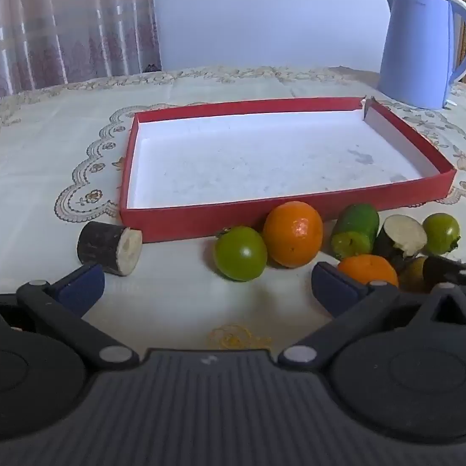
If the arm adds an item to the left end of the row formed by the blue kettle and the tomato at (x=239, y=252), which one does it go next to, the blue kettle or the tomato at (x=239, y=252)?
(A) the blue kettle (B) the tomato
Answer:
B
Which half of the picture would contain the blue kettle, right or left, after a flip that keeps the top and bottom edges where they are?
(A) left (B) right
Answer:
A
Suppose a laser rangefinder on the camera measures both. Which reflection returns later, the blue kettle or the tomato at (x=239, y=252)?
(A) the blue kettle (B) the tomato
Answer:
A
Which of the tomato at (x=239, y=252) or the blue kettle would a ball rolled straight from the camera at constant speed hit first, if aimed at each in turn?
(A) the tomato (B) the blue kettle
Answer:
A
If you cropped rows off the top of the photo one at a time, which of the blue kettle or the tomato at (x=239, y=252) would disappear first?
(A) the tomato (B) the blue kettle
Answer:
B
